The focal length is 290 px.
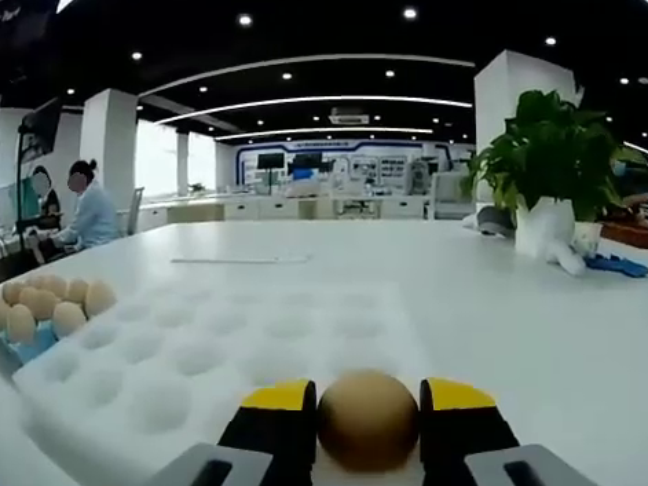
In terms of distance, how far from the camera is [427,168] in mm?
3353

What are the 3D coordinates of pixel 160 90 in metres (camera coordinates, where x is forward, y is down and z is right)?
(4.114, -2.694, -3.063)

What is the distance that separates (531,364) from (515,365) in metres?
0.016

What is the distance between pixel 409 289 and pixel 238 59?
4445 mm

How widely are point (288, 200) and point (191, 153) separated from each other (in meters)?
4.400

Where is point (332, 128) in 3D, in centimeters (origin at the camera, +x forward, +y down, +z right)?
(583.6, -241.6, 12.3)

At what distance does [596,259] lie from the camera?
383mm

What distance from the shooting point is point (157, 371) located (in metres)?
0.192

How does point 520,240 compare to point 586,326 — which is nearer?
point 586,326

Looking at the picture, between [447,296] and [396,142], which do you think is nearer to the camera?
[447,296]

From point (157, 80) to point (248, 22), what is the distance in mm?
2401

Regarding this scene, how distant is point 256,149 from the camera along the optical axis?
6.139 m

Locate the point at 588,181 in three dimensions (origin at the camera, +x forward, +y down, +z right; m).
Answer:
(0.358, -0.119, 0.476)

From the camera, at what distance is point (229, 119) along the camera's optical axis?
5940 millimetres

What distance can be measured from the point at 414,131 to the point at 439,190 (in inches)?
136.38

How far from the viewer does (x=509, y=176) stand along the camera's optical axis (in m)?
0.452

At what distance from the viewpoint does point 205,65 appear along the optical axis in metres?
3.561

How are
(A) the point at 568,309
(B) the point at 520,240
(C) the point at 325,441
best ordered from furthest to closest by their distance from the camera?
(B) the point at 520,240 → (A) the point at 568,309 → (C) the point at 325,441

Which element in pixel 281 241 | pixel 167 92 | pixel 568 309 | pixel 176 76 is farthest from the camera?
pixel 167 92

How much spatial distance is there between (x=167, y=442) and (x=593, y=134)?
712 mm

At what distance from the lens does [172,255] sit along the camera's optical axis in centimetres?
61.8

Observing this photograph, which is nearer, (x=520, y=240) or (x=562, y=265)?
(x=562, y=265)

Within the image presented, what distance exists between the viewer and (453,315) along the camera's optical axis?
28.8 centimetres
